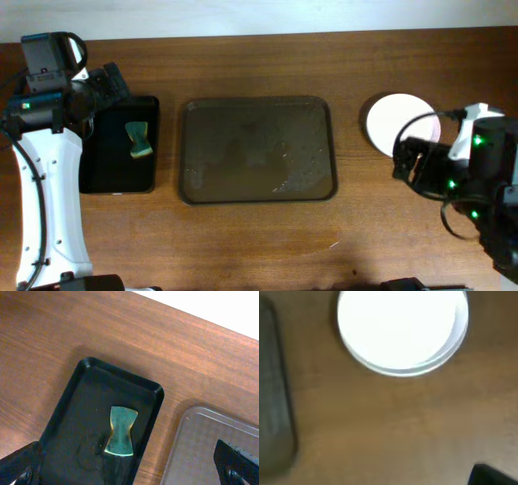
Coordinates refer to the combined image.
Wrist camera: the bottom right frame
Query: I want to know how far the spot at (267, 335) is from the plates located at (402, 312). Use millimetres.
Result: Roughly 219mm
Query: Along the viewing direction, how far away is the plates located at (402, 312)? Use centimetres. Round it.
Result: Roughly 49cm
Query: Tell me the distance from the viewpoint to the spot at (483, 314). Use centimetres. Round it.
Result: Roughly 50cm
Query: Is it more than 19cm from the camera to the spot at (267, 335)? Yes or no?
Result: Yes
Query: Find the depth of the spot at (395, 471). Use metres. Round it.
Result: Roughly 0.44m
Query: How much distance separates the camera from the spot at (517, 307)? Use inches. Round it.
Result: Roughly 20in
